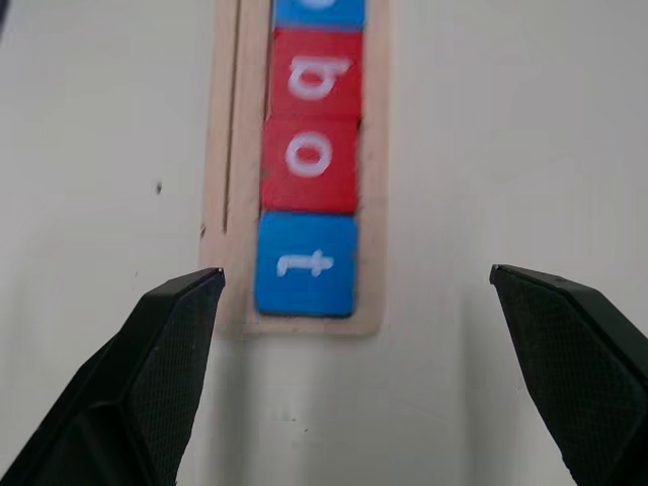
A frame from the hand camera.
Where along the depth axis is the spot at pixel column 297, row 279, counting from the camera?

0.138m from the camera.

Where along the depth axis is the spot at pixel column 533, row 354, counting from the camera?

0.085m from the camera.

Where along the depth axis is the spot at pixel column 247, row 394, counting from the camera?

0.154m from the camera.

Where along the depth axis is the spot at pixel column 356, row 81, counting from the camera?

0.155m from the camera.

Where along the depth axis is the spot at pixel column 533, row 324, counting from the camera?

0.085m from the camera.

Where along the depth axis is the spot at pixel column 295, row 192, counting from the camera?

0.143m from the camera.

